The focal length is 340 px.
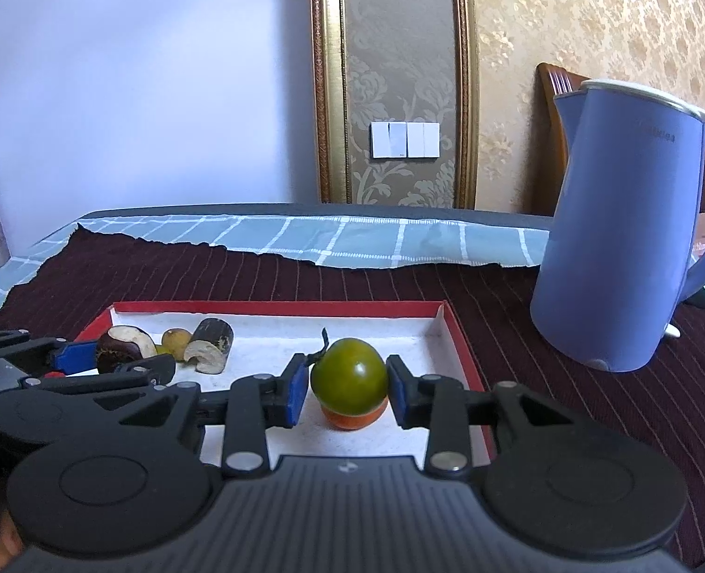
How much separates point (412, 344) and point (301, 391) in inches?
7.04

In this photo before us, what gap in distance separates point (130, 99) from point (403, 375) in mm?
1045

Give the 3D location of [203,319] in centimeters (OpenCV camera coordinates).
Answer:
(-12.8, 2.9, 28.2)

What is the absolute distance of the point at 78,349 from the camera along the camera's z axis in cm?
15.2

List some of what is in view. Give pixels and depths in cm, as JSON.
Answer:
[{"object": "checked blue cloth", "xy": [358, 246], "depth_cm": 45.7}, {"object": "small yellowish fruit", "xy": [176, 340], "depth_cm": 24.9}, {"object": "green tomato", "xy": [350, 375], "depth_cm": 12.2}, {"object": "blue electric kettle", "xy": [624, 232], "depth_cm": 19.6}]

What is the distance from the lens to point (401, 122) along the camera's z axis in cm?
75.8

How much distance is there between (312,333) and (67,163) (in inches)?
42.69

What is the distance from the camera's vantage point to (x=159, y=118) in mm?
771

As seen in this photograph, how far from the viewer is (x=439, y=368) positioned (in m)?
0.251

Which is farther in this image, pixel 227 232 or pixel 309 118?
pixel 309 118

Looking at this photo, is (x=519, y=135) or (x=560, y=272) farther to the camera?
(x=519, y=135)

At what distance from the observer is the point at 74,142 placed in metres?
0.750

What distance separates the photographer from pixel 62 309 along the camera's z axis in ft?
1.079

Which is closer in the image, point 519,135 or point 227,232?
point 227,232

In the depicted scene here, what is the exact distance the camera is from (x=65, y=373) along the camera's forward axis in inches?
5.52

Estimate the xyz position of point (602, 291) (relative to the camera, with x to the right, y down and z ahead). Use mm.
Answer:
(194, 5, 221)

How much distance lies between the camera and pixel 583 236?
22.8 centimetres
